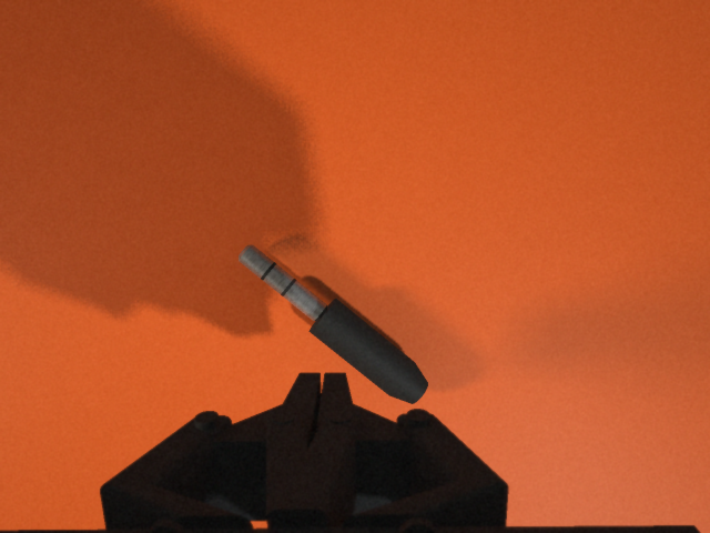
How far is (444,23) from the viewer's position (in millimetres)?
157

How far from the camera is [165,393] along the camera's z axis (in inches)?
6.06

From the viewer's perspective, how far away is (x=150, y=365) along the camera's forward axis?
15.3 cm

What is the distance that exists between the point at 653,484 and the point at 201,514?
15.7 centimetres

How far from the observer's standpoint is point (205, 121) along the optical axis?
152 millimetres

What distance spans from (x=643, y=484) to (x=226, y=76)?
7.36 inches

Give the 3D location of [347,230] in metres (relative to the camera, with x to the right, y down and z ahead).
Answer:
(-0.002, -0.011, 0.156)

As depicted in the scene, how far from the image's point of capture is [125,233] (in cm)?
15.1

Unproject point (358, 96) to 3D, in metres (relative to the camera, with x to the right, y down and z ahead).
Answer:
(0.001, -0.052, 0.155)

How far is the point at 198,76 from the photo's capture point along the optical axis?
0.497 ft

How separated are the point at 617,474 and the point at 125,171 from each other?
183 mm

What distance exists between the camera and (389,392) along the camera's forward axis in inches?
5.85

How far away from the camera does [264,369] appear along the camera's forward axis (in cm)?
15.6

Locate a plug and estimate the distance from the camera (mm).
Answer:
(344, 332), 145 mm

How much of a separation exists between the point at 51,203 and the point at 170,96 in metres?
0.05
